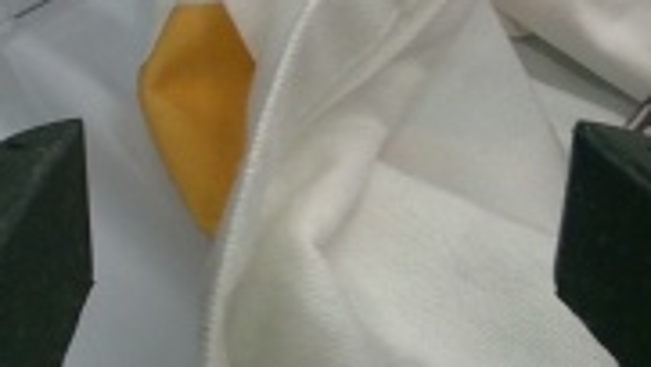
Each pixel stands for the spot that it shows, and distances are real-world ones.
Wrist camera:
[INFO] distance the spot at pixel [88, 8] to the spot at pixel [566, 59]: 0.147 metres
[INFO] d(the spot at pixel [70, 152], the spot at pixel [102, 149]): 0.114 metres
[INFO] the spot at pixel [199, 210] camera depth: 0.189 metres
[INFO] the spot at pixel [566, 59] vs the spot at pixel [102, 149] depth delta: 0.047 metres
[INFO] closer to viewer the spot at pixel [70, 152] vs the spot at pixel [88, 8]: the spot at pixel [70, 152]
[INFO] camera depth of the spot at pixel [1, 102]: 0.200 metres
[INFO] the spot at pixel [48, 73] distance to camera: 0.209 metres
